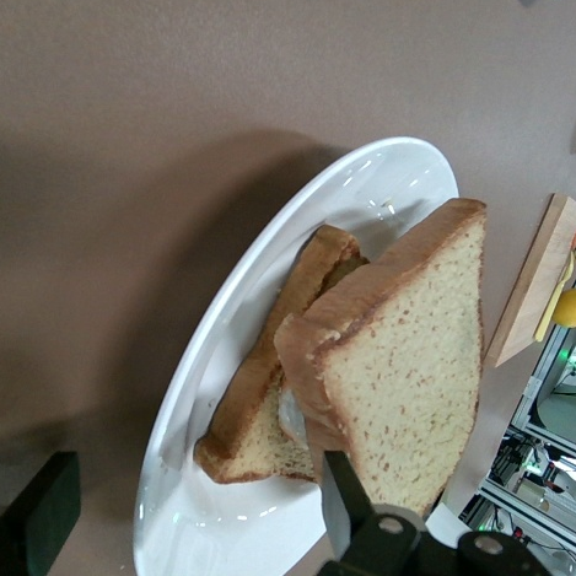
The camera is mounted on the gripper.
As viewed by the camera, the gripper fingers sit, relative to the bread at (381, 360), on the left.
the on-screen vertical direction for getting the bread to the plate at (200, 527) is down
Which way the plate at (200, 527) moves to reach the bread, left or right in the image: right.
